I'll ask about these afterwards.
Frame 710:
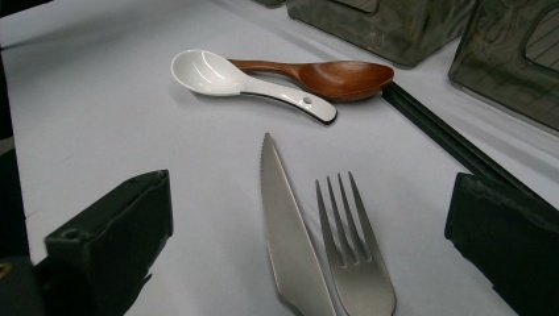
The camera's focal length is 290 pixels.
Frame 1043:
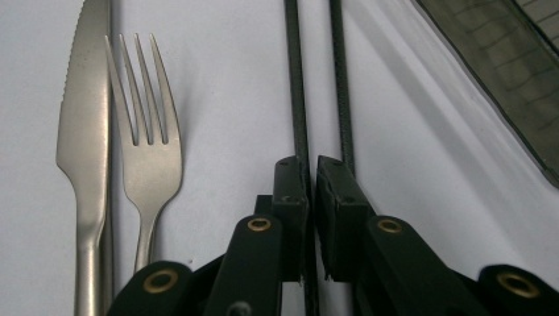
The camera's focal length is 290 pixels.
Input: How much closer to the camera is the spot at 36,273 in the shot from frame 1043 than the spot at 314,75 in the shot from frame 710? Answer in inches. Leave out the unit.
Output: 4
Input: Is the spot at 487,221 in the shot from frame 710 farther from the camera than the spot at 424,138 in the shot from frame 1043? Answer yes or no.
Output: No
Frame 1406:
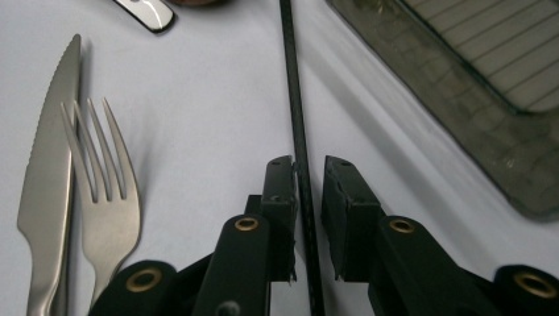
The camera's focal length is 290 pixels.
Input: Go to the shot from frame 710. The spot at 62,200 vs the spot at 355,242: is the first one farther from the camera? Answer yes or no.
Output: Yes
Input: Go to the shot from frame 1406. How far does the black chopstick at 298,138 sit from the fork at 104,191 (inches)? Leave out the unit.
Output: 3
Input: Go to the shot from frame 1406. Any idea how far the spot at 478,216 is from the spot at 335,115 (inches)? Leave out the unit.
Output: 3
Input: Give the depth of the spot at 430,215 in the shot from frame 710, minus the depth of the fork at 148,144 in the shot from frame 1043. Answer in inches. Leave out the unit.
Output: 1
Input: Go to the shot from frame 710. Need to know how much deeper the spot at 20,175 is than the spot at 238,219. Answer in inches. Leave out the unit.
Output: 2
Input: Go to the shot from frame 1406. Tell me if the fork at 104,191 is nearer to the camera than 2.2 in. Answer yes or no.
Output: No
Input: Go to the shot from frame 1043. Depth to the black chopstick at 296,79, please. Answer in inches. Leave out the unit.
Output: 5
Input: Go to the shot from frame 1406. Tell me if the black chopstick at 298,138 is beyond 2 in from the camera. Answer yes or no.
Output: Yes
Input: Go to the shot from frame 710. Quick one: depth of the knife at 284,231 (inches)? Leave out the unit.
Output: 6
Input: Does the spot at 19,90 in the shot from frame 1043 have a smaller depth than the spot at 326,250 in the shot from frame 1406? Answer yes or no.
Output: No
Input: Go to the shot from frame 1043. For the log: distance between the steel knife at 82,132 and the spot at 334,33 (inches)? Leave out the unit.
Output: 4
